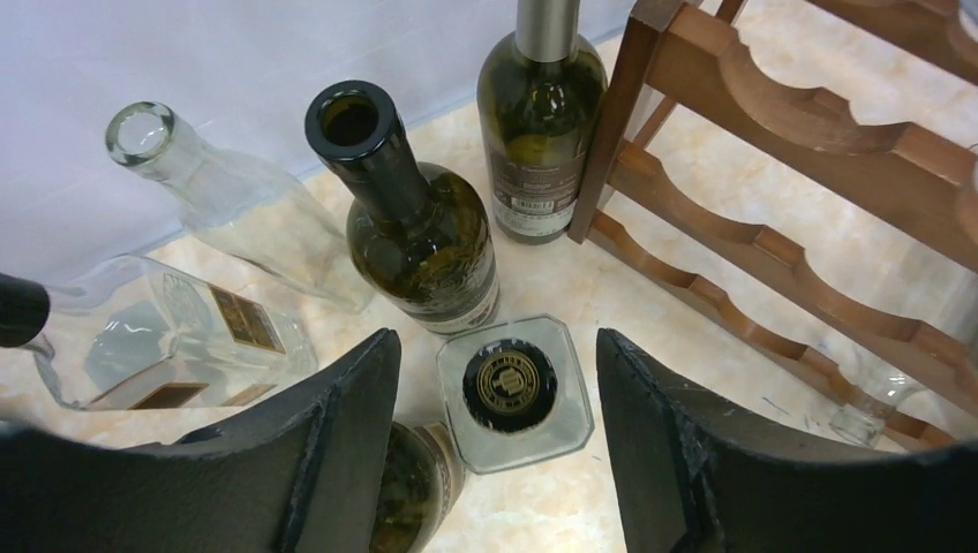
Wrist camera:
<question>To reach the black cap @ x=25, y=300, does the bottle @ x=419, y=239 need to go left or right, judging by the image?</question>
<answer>left</answer>
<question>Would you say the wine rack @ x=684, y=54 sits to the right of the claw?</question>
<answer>Yes</answer>
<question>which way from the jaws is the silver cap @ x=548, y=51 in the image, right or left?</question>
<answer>right</answer>
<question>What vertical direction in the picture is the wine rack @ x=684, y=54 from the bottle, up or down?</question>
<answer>up</answer>
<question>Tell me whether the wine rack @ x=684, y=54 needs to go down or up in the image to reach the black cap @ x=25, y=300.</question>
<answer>down</answer>
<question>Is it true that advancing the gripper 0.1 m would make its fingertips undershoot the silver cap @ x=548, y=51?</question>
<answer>Yes</answer>
